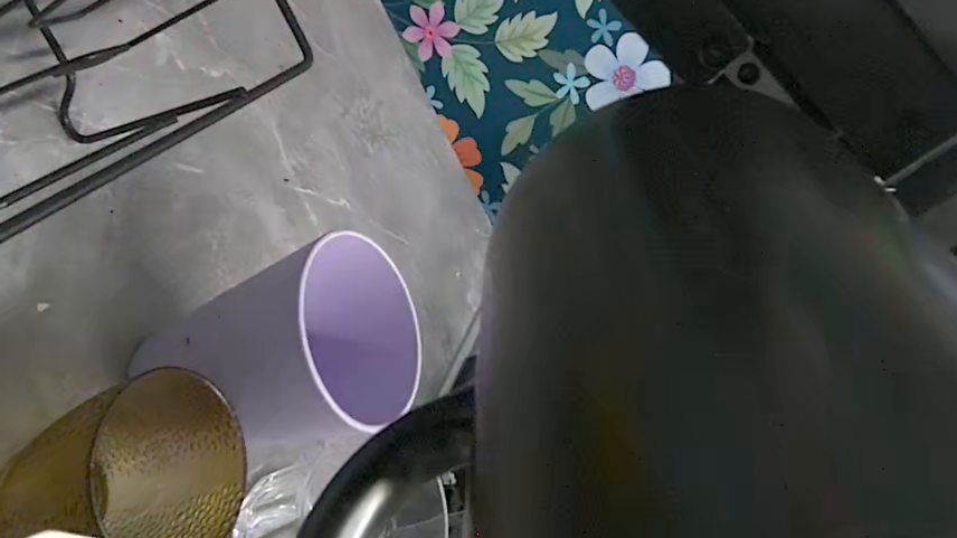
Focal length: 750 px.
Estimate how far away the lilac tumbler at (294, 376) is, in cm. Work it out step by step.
True size ≈ 7.7 cm
Edge pixels: (241, 283), (330, 438)
Size in the image = √((330 − 241)² + (438 − 283)²) = 179 px
Distance from the camera = focal length × true size ÷ size in the image = 750 × 7.7 ÷ 179 = 32.3 cm
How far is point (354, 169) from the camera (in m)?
0.607
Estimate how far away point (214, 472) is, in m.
0.321
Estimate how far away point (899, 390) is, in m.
0.068
